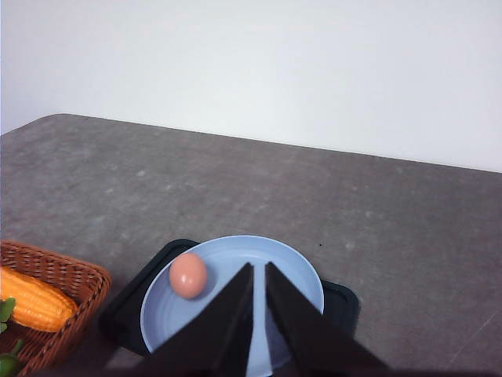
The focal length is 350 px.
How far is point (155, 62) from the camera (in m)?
0.791
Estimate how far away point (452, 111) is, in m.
0.634
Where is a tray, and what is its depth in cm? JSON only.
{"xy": [126, 310], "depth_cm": 41.8}
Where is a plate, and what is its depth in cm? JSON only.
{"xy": [294, 271], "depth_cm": 43.6}
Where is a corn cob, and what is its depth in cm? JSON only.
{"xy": [35, 300], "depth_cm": 36.8}
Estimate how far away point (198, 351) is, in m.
0.071
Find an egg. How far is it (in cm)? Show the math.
Pixel: (189, 275)
Opposite edges: (188, 253), (188, 298)
Apparent span = 298 − 253 = 45 px
True span ≈ 5.2 cm
Depth = focal length × true span / apparent span = 350 × 5.2 / 45 = 40.4 cm
